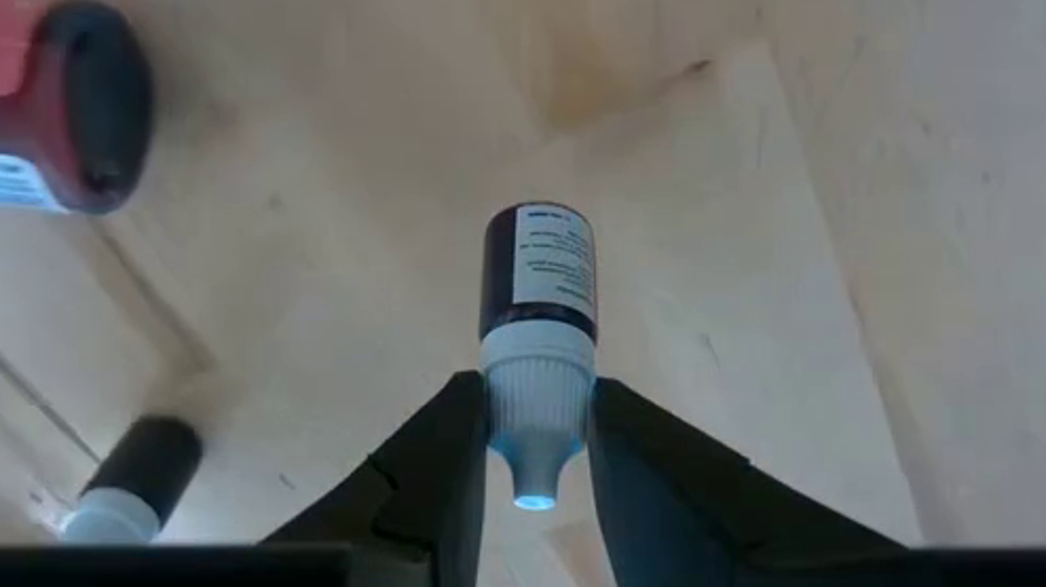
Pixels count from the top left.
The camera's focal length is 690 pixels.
the tiny white-capped bottle depth value (cm): 11.2
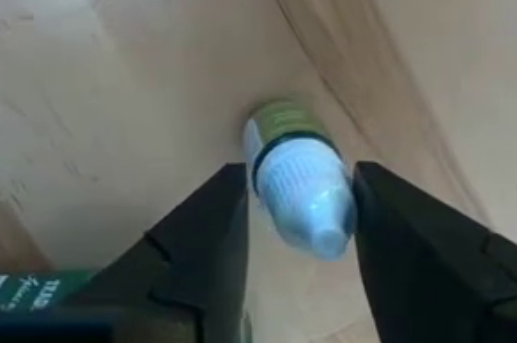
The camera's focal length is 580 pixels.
the tiny white-capped bottle depth value (cm): 10.1
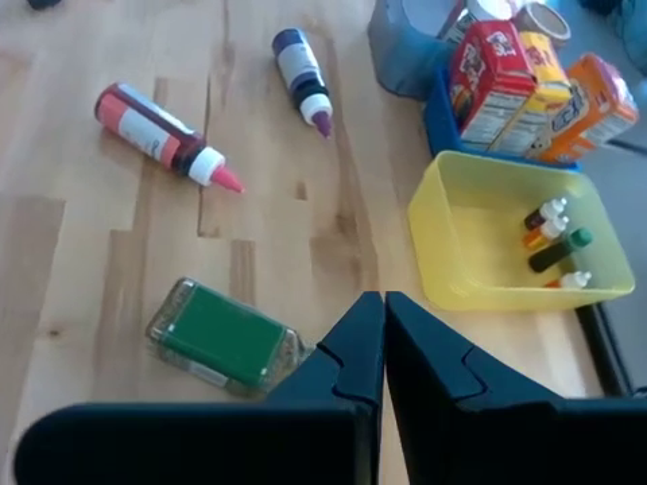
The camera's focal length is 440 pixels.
the purple bottle depth value (cm): 40.9
